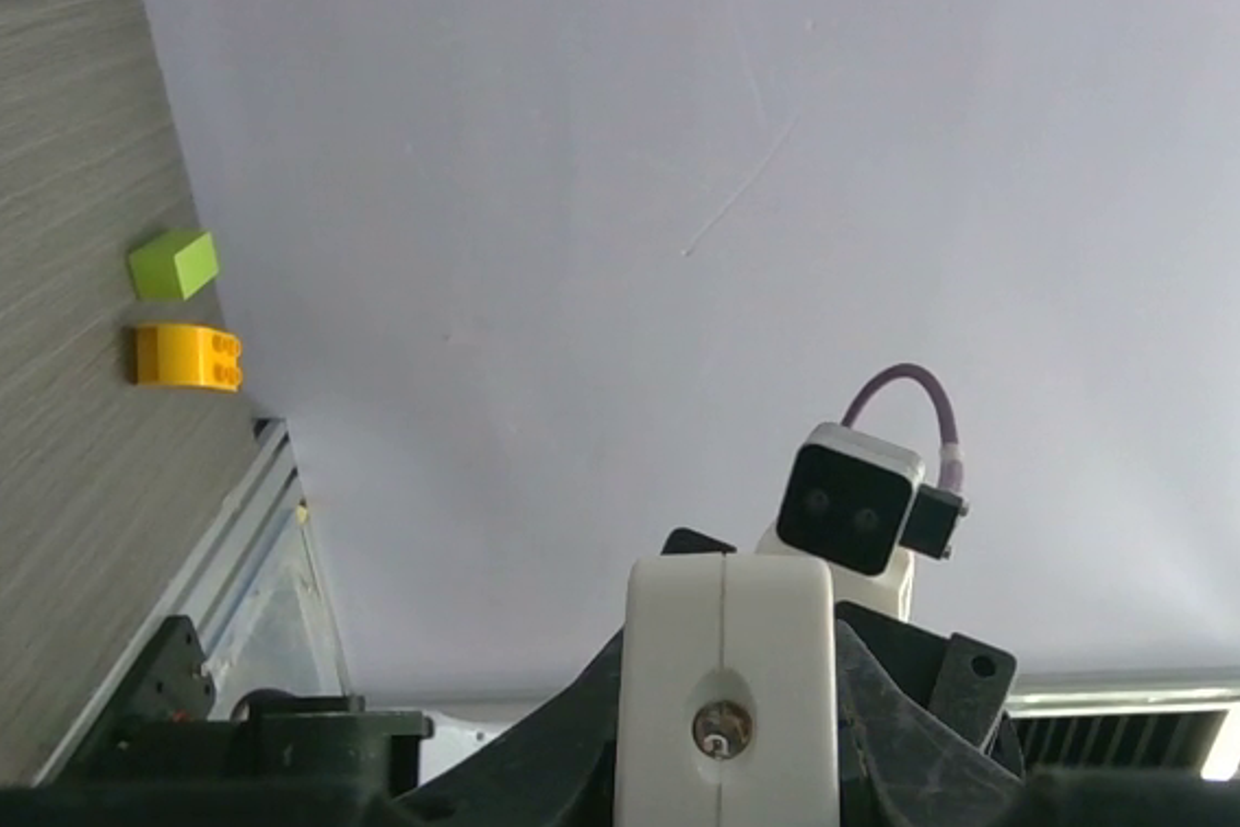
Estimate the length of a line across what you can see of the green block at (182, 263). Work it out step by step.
Real size ≈ 4.4 cm
Opposite edges: (131, 275), (214, 256)
Size in pixels = √((214 − 131)² + (275 − 256)²) = 85 px
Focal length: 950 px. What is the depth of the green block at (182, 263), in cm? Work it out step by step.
Distance from the camera = focal length × real size ÷ size in pixels = 950 × 4.4 ÷ 85 = 49.2 cm
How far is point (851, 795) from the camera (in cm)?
8.8
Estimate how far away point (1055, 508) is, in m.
0.827
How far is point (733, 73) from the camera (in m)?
0.600
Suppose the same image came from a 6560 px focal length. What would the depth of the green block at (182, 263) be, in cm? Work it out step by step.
Distance from the camera = focal length × real size ÷ size in pixels = 6560 × 4.4 ÷ 85 = 339.6 cm
